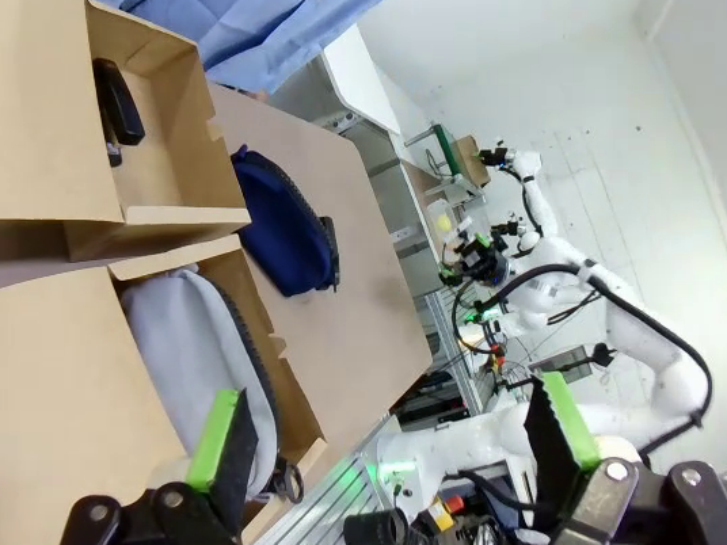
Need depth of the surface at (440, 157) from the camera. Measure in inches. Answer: 92.0 inches, roughly.
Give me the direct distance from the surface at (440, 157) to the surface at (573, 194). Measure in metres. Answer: My estimate is 1.287 metres.
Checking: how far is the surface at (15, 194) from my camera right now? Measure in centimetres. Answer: About 26.2 centimetres.
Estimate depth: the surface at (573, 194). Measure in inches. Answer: Looks like 121.8 inches.
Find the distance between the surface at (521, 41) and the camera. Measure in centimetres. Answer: The surface at (521, 41) sits about 293.2 centimetres away.
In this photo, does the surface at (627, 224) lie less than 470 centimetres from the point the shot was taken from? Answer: yes
